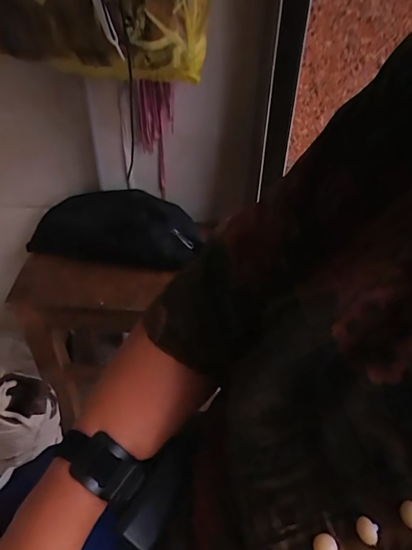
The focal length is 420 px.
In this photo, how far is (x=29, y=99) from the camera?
79.0 centimetres

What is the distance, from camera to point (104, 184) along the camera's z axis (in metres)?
0.716

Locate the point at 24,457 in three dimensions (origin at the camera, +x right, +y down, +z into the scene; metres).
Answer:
(-0.295, 0.297, 0.680)

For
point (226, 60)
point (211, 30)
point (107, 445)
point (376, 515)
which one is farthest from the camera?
point (226, 60)

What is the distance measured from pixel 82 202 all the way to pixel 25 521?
0.483m

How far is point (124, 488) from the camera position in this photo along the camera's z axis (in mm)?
320

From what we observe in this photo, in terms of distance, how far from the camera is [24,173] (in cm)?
102.1

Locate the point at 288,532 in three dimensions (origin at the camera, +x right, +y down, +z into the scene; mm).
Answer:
(40, 125, 204)

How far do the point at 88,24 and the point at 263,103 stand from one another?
28.6 cm

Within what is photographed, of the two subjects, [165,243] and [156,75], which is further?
[165,243]

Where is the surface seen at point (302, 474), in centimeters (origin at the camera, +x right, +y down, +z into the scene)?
(5.0, 10.3, 21.6)

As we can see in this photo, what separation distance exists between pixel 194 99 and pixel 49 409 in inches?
20.91

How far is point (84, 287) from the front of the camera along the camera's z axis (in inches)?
24.86

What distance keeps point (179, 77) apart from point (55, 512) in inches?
18.99

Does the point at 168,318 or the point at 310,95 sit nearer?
the point at 168,318

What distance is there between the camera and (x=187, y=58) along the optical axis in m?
0.497

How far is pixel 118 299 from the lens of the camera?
24.49 inches

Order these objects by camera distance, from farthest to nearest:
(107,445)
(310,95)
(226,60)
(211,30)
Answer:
1. (310,95)
2. (226,60)
3. (211,30)
4. (107,445)

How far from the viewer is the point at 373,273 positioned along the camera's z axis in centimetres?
20.5

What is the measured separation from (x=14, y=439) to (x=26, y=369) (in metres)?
0.366

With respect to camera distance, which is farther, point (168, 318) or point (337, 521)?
point (168, 318)

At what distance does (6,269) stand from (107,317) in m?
0.519

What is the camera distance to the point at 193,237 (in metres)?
0.642
